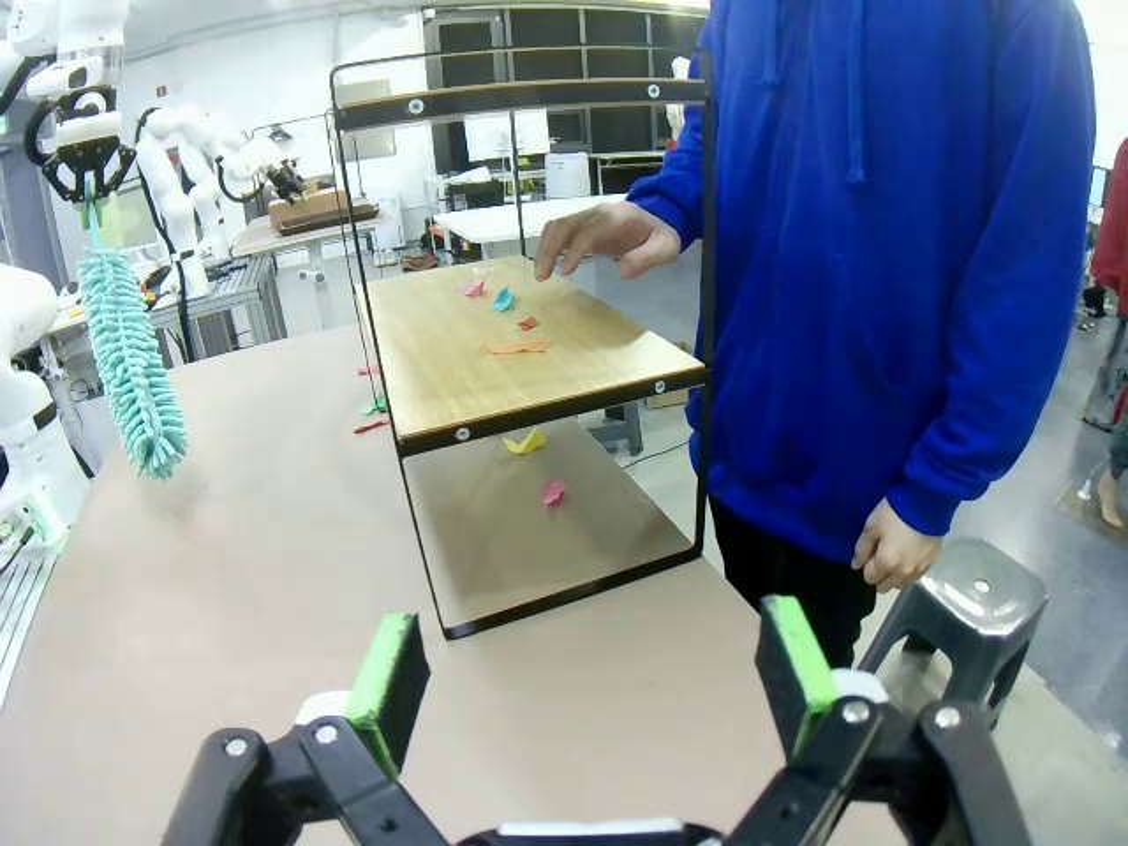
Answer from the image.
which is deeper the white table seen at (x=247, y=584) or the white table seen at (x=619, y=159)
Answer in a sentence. Comparing the white table seen at (x=619, y=159) and the white table seen at (x=247, y=584), the more distant object is the white table seen at (x=619, y=159).
